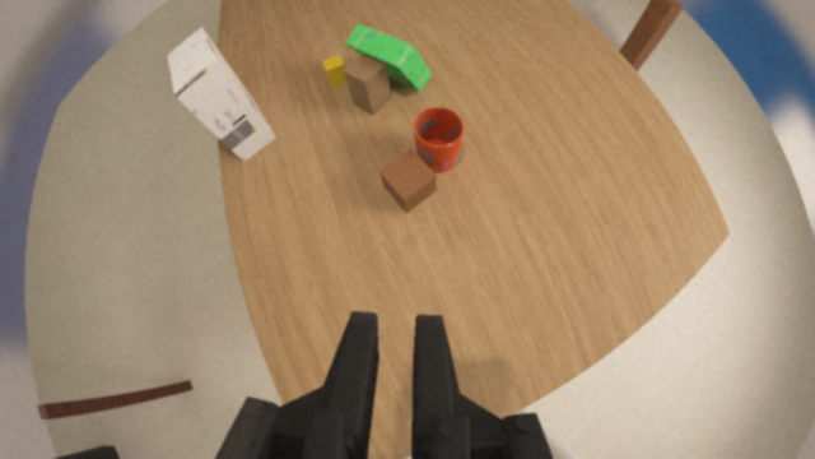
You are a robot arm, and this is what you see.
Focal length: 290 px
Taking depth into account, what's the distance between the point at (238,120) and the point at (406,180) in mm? 263
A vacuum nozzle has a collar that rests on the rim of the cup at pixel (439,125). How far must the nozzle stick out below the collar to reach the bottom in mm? 74
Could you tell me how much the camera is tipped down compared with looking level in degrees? 75
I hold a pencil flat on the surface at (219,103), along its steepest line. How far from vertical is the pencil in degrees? 0
